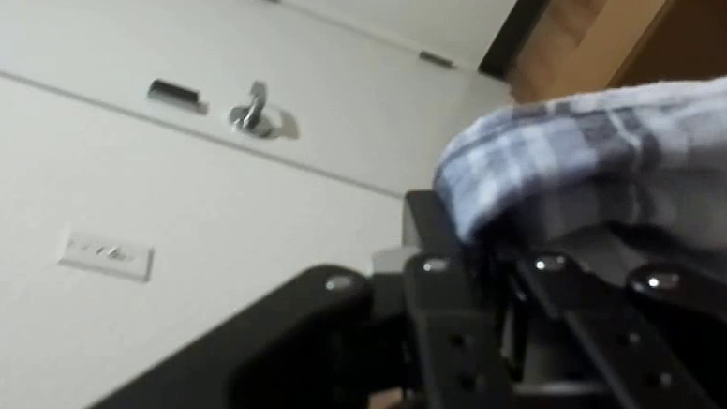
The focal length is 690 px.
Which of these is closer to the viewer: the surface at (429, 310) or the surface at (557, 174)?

The surface at (429, 310) is in front.

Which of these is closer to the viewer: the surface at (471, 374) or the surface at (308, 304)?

The surface at (471, 374) is in front.

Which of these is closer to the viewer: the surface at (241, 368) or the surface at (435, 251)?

The surface at (241, 368) is in front.

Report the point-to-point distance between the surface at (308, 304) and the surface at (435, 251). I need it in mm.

Roughly 32 millimeters in a straight line.

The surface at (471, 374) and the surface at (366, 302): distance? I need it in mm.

About 34 millimeters.

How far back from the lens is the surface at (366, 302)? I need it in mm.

I'd say 123 millimeters.

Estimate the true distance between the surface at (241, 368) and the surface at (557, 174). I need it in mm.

Approximately 76 millimeters.

